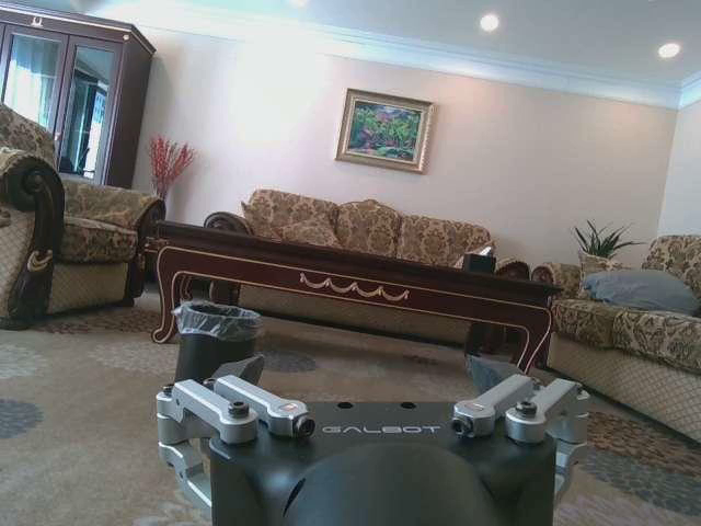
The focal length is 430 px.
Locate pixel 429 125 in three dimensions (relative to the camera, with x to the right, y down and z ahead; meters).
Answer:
(0.758, -1.252, 3.832)

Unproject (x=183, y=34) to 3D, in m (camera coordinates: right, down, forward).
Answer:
(-1.458, -2.085, 3.845)

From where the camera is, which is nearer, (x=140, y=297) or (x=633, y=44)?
(x=140, y=297)

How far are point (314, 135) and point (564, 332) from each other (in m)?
2.62

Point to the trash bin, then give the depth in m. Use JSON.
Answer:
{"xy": [216, 341], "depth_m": 1.135}

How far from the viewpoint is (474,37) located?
3.63 meters

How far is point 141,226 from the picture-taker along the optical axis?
2.39 meters

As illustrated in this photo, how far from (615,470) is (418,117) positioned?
3.25 meters

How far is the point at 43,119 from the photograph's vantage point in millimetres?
3515

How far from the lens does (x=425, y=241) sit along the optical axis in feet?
11.52

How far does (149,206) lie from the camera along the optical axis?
2.44 meters

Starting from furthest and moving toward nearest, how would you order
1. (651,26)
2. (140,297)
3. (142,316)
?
(651,26), (140,297), (142,316)

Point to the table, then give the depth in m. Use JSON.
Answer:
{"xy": [351, 275], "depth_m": 1.781}

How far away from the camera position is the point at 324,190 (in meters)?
3.86

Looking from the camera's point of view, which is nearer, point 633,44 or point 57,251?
point 57,251

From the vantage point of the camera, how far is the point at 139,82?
3.69m

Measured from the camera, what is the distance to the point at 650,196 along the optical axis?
3831mm

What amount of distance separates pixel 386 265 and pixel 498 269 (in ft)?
4.55

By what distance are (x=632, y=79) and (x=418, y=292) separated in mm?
3543
